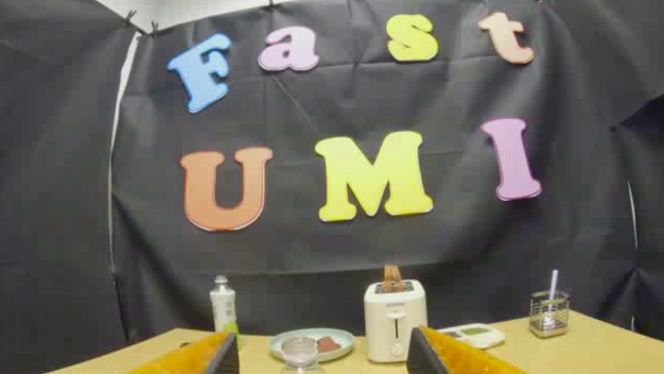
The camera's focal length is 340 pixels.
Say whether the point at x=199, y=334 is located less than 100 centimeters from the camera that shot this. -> yes
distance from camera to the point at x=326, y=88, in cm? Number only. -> 103.3
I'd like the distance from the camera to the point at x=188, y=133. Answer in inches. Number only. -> 41.0
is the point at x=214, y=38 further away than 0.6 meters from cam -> yes
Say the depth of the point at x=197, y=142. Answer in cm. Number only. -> 103.3
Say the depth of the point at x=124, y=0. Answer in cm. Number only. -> 106.6
